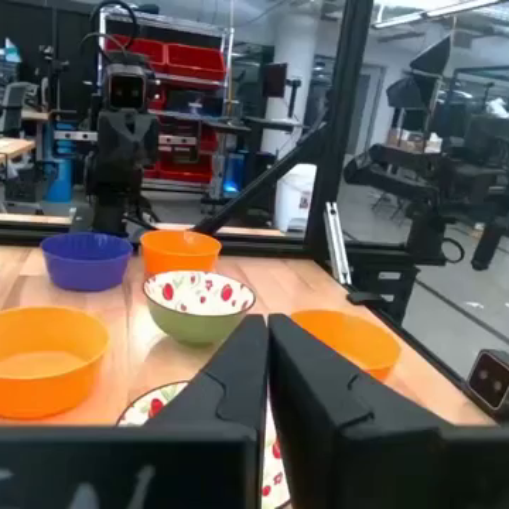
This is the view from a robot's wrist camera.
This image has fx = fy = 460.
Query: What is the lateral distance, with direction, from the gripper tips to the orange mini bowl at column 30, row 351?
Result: For the orange mini bowl at column 30, row 351: 0.199 meters left.
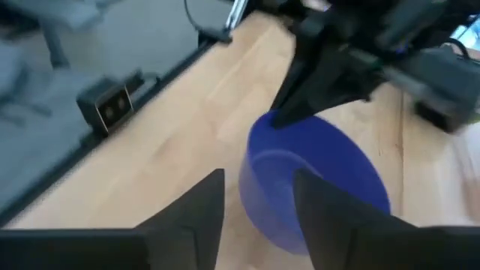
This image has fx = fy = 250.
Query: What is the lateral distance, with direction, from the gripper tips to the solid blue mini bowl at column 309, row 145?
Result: For the solid blue mini bowl at column 309, row 145: 0.053 meters right.
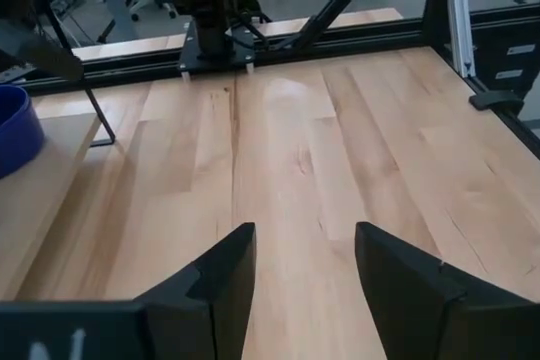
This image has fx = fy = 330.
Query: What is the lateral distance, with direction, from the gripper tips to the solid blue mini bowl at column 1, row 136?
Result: For the solid blue mini bowl at column 1, row 136: 0.278 meters left.
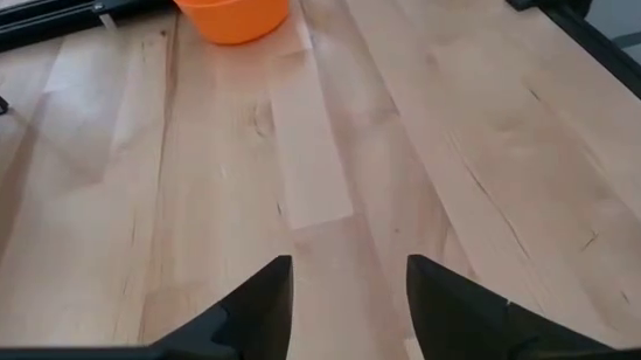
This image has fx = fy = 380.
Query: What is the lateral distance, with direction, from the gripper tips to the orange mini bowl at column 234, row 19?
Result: For the orange mini bowl at column 234, row 19: 0.089 meters left.
